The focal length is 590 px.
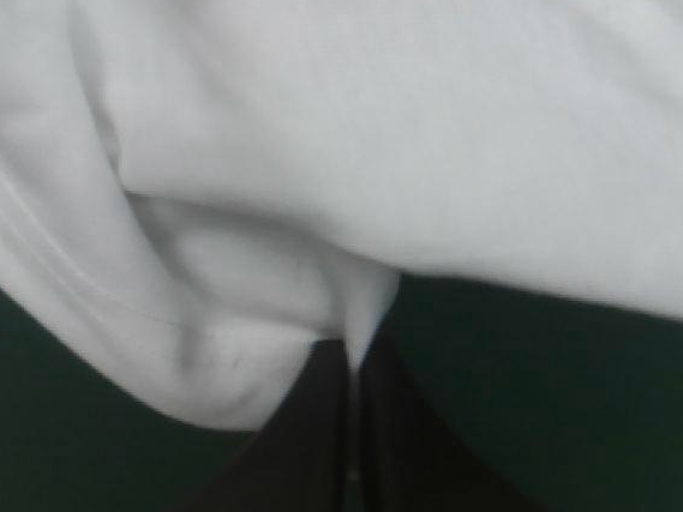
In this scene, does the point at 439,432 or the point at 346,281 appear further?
the point at 346,281

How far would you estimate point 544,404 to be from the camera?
0.394 feet

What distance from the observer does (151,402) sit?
120 millimetres

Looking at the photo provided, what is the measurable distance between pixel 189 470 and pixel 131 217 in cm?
5.5

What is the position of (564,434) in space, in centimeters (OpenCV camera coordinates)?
(4.5, 3.6, 12.3)

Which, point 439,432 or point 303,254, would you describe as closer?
point 439,432

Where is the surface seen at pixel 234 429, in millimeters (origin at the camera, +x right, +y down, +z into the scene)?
(-22, 35, 123)

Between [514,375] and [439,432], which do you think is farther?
[514,375]

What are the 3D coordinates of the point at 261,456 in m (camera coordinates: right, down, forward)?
(-0.010, 0.025, 0.078)

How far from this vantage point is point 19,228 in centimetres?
11.3

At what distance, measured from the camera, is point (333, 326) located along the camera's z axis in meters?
0.117

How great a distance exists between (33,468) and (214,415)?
0.045 meters

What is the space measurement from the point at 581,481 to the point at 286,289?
0.244 ft

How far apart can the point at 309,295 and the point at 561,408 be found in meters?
0.055

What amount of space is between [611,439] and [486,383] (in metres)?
0.029

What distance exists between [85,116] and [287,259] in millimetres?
47

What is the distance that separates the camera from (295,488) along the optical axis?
0.070 m

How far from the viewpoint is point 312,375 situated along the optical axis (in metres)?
0.099

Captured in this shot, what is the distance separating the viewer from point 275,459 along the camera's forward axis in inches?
3.03

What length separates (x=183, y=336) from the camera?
0.117 m

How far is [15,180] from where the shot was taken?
11.3 centimetres
